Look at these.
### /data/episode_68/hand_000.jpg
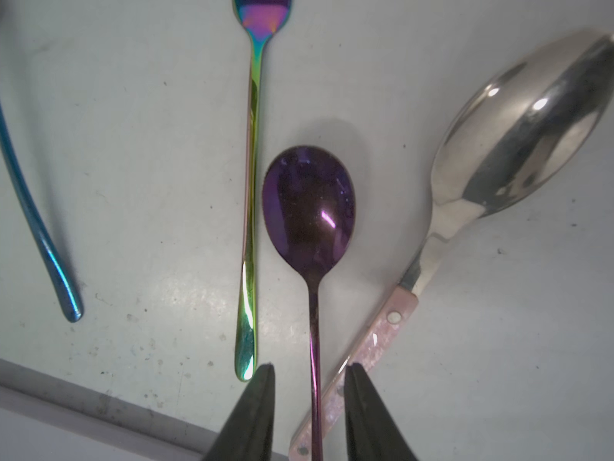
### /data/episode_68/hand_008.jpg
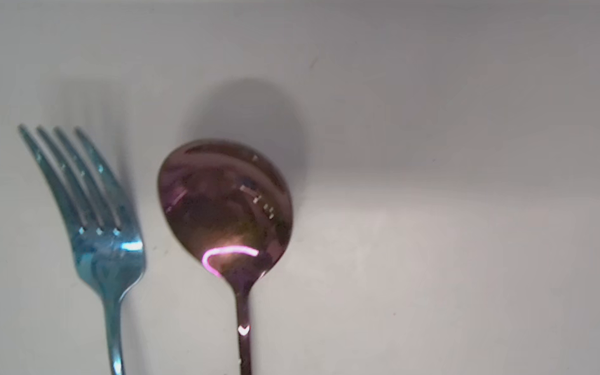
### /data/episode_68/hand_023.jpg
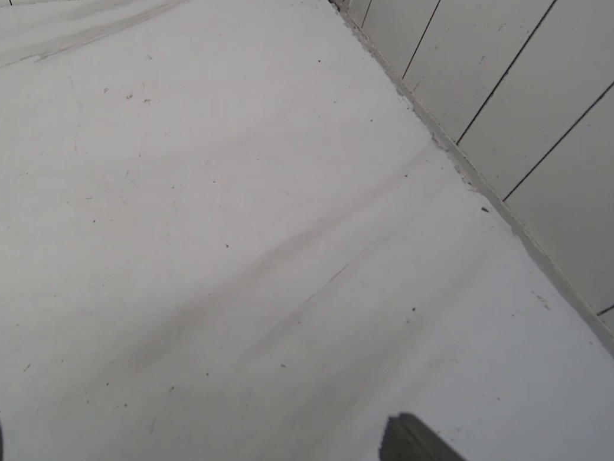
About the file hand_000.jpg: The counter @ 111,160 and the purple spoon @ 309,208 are 99 millimeters apart.
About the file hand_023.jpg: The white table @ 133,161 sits 218 millimeters from the camera.
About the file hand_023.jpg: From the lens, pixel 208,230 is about 203 millimeters away.
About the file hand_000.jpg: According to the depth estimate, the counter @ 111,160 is 126 millimeters from the camera.
